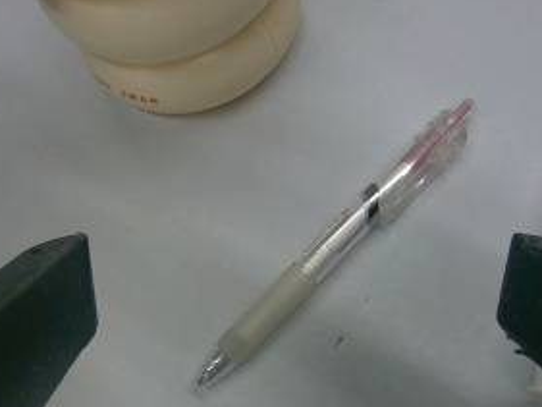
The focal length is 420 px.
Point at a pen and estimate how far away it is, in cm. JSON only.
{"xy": [394, 189], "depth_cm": 15.8}
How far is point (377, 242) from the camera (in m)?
0.156
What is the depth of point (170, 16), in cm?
13.7
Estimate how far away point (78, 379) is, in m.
0.157
